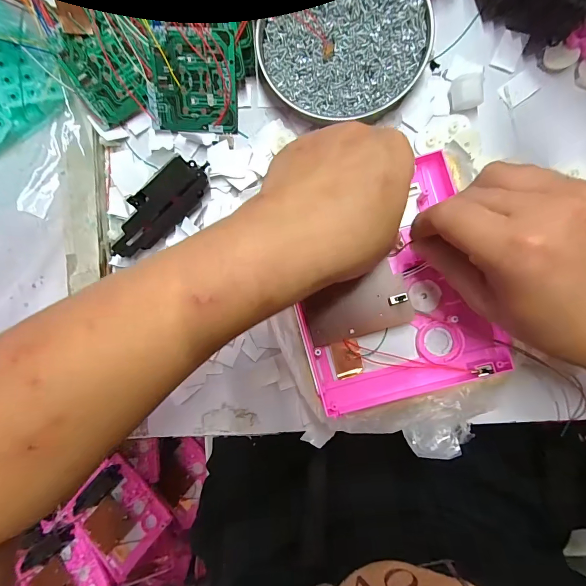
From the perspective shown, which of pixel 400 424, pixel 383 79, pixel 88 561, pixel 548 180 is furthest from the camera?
pixel 88 561

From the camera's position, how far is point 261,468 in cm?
36.5

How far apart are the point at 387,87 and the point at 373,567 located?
0.34m

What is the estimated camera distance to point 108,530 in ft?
2.01

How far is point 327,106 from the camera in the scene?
0.930 ft

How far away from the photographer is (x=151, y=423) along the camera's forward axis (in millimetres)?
301

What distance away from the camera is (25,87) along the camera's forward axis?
0.28 meters

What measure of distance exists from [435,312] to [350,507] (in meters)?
0.17

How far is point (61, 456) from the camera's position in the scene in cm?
13.4

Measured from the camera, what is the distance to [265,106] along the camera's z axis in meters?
0.30

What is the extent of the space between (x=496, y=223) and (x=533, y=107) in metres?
0.20

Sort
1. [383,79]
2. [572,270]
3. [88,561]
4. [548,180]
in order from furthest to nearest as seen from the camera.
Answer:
[88,561]
[383,79]
[548,180]
[572,270]

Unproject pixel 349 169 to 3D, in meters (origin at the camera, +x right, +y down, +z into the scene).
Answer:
(0.026, -0.058, 0.159)

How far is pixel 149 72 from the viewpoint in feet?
0.91

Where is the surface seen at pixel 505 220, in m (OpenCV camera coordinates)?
(0.098, -0.033, 0.157)

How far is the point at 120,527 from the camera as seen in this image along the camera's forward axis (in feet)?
2.01

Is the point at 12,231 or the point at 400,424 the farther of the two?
the point at 12,231

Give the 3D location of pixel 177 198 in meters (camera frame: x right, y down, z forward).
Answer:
(-0.094, -0.077, 0.279)

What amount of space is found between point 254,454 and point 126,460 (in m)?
0.43

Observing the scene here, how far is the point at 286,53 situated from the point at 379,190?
204 mm

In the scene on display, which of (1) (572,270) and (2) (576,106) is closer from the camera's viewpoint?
(1) (572,270)

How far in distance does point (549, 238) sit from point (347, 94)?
20.7cm
